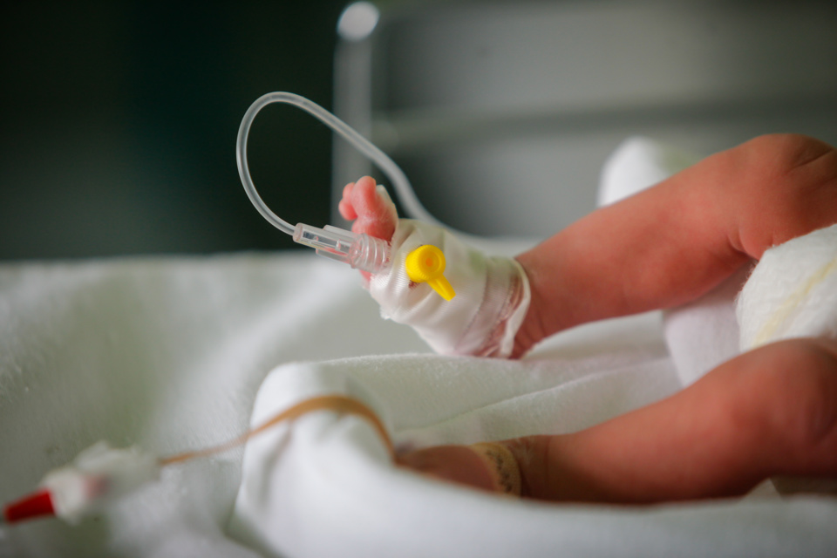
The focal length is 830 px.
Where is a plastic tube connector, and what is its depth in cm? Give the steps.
Location: (346, 247)
Edges: (294, 230), (389, 260)
Apparent size = √((389 - 294)² + (260 - 230)²) = 100 px
True size ≈ 3.0 cm
Distance from the camera = focal length × true size / apparent size = 830 × 3.0 / 100 = 24.9 cm
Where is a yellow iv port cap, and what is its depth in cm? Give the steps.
Location: (429, 269)
Edges: (414, 249), (451, 298)
Apparent size = √((451 - 414)² + (298 - 249)²) = 61 px
True size ≈ 1.8 cm
Distance from the camera = focal length × true size / apparent size = 830 × 1.8 / 61 = 24.5 cm
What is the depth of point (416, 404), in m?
0.250
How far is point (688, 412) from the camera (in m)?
0.212
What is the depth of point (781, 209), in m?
0.267
